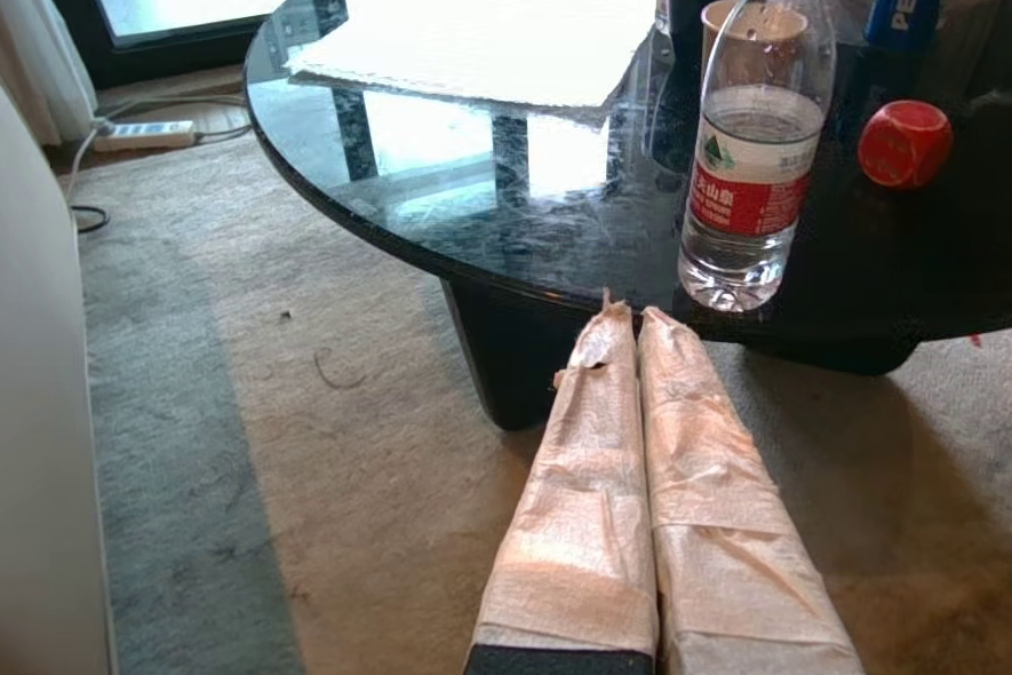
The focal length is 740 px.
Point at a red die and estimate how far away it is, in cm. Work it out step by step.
Location: (906, 141)
Endpoints: (887, 187), (921, 102)
Size in pixels = sqrt((921 - 887)**2 + (187 - 102)**2) = 92 px
Physical size ~ 6.6 cm
Depth = focal length * physical size / size in pixels = 740 * 6.6 / 92 = 53.1 cm
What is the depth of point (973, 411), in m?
0.997
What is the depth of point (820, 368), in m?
1.050
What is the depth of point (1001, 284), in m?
0.491
